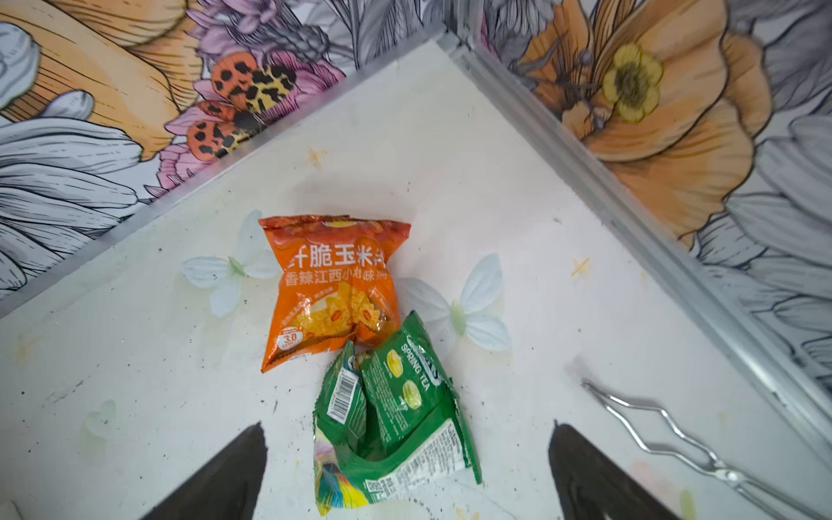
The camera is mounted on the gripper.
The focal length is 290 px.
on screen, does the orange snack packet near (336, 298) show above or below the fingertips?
above
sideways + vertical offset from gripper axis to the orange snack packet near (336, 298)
0.056 m left; 0.036 m down
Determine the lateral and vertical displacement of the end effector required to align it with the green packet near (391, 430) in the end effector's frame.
0.009 m left; 0.085 m down
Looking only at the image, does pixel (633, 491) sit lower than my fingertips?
yes
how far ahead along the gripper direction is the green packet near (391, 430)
approximately 0.067 m
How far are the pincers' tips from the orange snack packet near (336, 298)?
approximately 0.158 m
